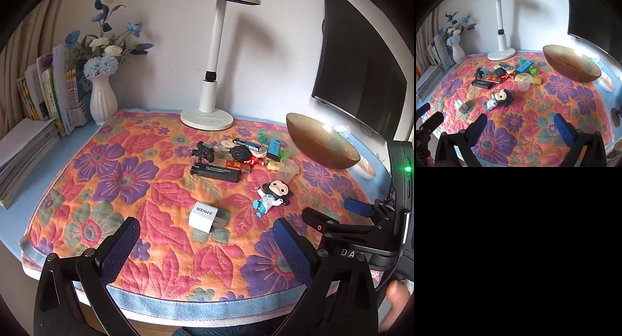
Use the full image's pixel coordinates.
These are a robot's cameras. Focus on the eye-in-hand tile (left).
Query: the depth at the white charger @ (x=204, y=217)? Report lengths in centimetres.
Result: roughly 17.4cm
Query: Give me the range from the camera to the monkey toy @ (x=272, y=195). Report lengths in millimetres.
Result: roughly 216mm
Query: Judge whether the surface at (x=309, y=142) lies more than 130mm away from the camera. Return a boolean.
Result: true
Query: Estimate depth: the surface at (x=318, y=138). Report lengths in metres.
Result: roughly 0.426m
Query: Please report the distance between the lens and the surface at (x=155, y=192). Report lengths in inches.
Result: roughly 8.8in
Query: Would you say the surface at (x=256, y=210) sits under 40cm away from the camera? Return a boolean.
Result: true
